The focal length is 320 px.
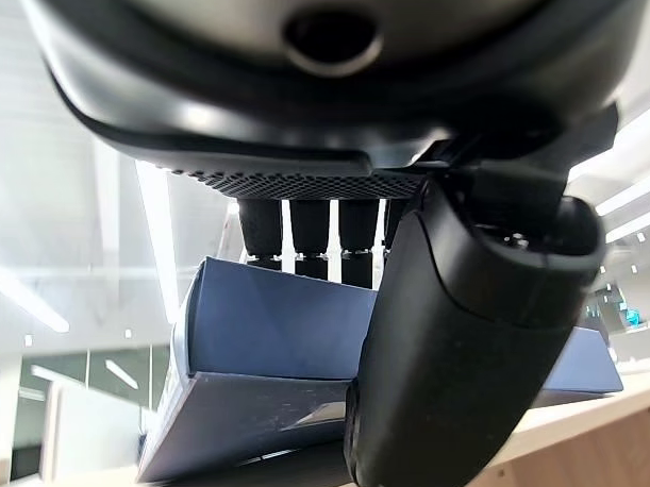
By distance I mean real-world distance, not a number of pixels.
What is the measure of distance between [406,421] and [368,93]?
0.063 m

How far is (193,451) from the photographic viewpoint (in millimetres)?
134

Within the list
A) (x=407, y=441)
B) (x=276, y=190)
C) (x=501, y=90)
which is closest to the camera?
(x=501, y=90)

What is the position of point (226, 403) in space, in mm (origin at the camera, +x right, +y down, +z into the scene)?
(-29, 48, 96)

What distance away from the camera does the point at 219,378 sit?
8.2cm

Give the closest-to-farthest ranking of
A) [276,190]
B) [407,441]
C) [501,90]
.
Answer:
[501,90] < [407,441] < [276,190]

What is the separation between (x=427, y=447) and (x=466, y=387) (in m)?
0.020

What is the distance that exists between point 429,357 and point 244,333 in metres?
0.052

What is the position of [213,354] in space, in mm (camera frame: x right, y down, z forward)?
(-29, 29, 83)

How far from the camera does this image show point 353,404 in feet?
0.266

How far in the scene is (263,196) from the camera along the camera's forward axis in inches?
3.87

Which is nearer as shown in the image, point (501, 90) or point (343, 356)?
point (501, 90)

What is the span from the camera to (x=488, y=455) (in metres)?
0.068

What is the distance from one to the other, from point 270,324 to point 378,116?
0.064 meters

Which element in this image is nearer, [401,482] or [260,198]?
[401,482]

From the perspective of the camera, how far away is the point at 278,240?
5.32 inches

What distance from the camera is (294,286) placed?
3.91 inches

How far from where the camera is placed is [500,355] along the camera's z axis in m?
0.055

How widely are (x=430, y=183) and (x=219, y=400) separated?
8.2cm

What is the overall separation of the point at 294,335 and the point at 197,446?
0.251 ft

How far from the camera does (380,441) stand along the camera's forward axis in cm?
7.1

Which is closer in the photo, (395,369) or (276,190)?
(395,369)

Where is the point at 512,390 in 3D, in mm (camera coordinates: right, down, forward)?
(35, 28, 59)
